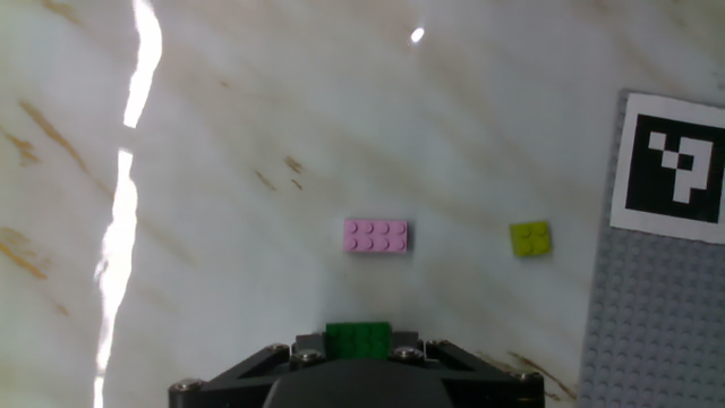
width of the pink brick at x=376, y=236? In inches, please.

My estimate is 0.6 inches.

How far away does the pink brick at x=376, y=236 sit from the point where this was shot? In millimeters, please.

About 257 millimeters.

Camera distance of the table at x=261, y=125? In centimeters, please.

26.6 centimeters from the camera.

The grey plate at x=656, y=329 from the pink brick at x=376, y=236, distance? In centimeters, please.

Around 15.3 centimeters.

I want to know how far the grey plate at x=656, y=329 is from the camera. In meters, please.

0.266 meters, roughly.

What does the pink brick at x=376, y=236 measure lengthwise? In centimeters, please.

Best guess, 3.2 centimeters.

